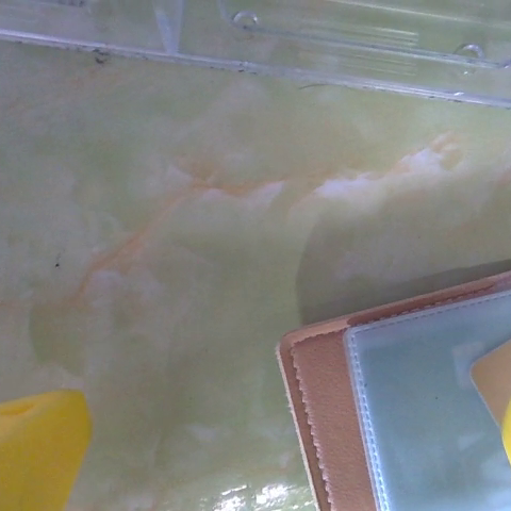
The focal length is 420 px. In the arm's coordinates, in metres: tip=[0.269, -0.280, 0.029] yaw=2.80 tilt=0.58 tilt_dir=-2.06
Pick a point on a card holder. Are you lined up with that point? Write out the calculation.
Card holder: pixel (318, 426)
Going straight down, the gripper lands at: (290, 371)
Gap right in the picture ~ 0.007 m
Gap up in the picture ~ -0.014 m
Picture right, in the arm's axes = (cos(yaw), sin(yaw)) = (cos(2.80), sin(2.80)) = (-0.942, 0.335)
Picture up, in the arm's axes = (-sin(yaw), cos(yaw)) = (-0.335, -0.942)
Move = gap right * picture right + gap up * picture up = 0.007 * (-0.942, 0.335) + (-0.014) * (-0.335, -0.942) = (-0.002, 0.016) m
Goal = tip + move = (0.269, -0.280) + (-0.002, 0.016) = (0.267, -0.264) m
Length of the move = sqrt((-0.002)**2 + 0.016**2) = 0.016 m
Lined up (within 0.02 m)? 0.016 < 0.02, so yes
